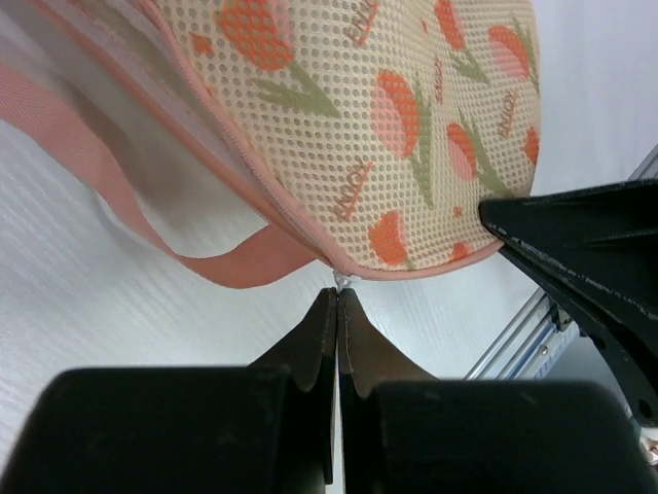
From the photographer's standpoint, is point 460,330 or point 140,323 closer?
point 140,323

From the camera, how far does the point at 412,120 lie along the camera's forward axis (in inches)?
5.99

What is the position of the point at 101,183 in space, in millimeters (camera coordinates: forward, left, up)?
(150, 88, 24)

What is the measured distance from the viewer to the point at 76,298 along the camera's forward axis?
0.511 ft

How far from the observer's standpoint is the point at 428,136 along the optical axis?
160 mm

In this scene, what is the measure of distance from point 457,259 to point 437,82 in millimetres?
74

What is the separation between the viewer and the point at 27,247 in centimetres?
14.2

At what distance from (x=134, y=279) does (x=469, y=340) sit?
0.279 m

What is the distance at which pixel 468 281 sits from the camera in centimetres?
32.2

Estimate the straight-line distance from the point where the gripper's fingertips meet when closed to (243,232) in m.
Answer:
0.067

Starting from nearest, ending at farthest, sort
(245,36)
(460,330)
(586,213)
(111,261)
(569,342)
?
1. (245,36)
2. (111,261)
3. (586,213)
4. (460,330)
5. (569,342)

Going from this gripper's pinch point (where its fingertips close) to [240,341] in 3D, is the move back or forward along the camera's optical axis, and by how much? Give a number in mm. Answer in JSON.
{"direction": "forward", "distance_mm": 58}

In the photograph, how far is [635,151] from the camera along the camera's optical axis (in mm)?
464

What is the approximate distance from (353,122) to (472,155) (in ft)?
0.242

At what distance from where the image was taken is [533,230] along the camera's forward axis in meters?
0.182

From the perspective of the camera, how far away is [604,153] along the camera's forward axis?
0.413 metres

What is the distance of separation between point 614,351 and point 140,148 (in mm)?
222

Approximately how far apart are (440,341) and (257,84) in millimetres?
262

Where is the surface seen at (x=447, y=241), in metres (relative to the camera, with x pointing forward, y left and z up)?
(0.175, -0.050, 0.003)

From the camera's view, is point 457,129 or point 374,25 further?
point 457,129

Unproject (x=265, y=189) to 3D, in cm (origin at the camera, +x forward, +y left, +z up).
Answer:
(12.5, 2.1, 1.8)

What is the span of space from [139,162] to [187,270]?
0.051 m

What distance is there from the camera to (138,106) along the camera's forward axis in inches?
5.77

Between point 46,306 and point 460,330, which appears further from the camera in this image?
point 460,330

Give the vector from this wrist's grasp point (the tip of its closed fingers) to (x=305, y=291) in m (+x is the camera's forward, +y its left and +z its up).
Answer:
(0.075, 0.017, -0.005)

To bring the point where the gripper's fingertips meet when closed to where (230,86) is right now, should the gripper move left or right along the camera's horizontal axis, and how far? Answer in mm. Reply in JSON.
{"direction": "left", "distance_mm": 30}

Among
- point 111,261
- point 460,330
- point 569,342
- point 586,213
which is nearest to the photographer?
point 111,261
